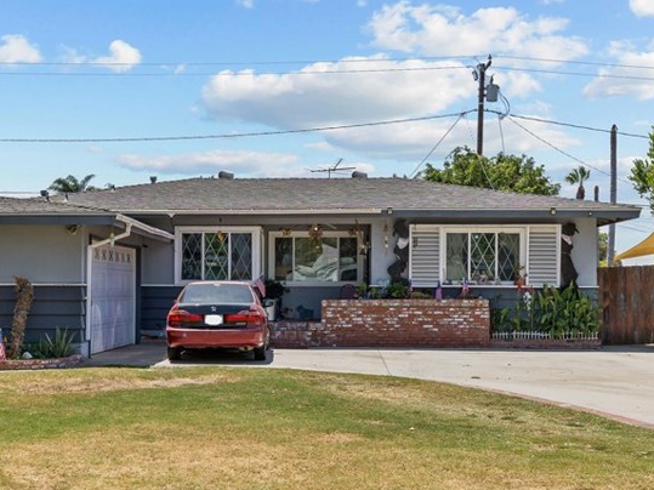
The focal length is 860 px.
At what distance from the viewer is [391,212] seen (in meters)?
18.9

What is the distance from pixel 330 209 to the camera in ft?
63.5

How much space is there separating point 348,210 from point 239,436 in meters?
11.5

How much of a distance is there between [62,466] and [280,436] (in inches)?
82.6

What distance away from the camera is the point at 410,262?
788 inches

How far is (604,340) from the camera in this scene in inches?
812

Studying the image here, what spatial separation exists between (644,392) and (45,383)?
326 inches

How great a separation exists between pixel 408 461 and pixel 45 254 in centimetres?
1048

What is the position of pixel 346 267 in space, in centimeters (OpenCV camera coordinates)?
(46, 55, 2086)

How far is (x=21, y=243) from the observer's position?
15530 millimetres

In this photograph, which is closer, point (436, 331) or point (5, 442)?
point (5, 442)

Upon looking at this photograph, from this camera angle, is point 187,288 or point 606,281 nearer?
point 187,288

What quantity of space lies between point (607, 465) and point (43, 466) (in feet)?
14.8

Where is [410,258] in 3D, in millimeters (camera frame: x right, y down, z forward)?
(1920, 330, 20015)

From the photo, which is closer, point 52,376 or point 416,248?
point 52,376

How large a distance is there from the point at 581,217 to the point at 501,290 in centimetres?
236

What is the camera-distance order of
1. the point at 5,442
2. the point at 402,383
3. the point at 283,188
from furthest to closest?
1. the point at 283,188
2. the point at 402,383
3. the point at 5,442

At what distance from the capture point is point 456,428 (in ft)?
28.2

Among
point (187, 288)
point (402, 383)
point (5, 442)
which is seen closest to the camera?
point (5, 442)

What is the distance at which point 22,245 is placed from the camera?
15.5m

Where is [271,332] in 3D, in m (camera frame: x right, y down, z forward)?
(-1.21, 1.90, 18.48)

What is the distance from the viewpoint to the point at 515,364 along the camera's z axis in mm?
15567

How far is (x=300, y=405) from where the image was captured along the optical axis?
9.78m
